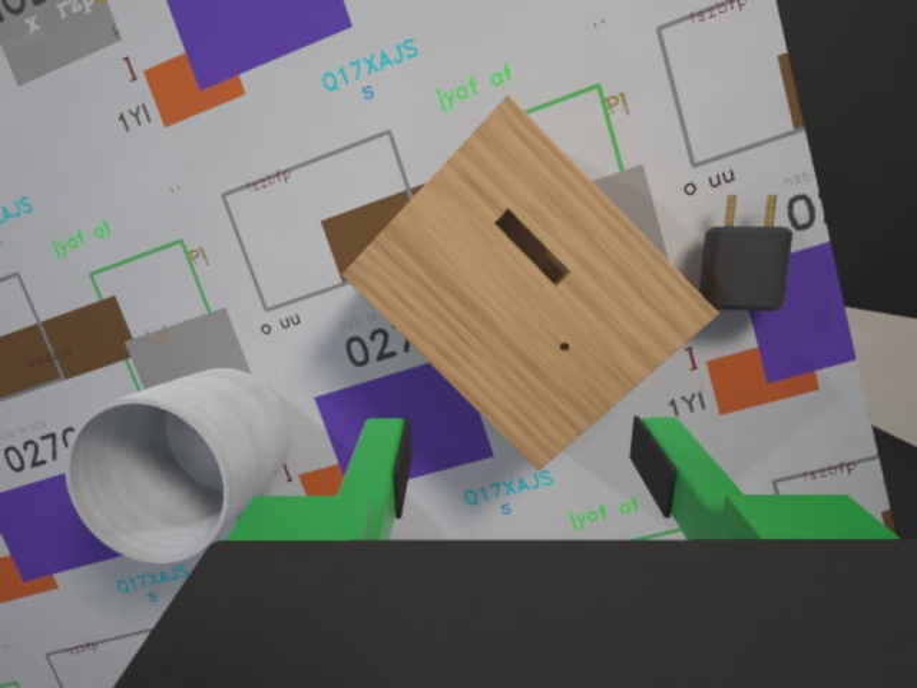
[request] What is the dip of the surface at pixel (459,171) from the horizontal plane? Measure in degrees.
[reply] 0
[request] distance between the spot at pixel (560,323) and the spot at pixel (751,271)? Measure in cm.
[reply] 10.0
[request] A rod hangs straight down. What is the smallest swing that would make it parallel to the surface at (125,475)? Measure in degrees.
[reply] 1
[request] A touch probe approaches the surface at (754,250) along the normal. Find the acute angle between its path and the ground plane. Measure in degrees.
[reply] 90
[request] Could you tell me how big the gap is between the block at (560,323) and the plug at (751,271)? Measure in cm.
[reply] 0.5
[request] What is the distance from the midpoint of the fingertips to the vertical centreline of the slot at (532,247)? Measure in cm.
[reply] 4.6
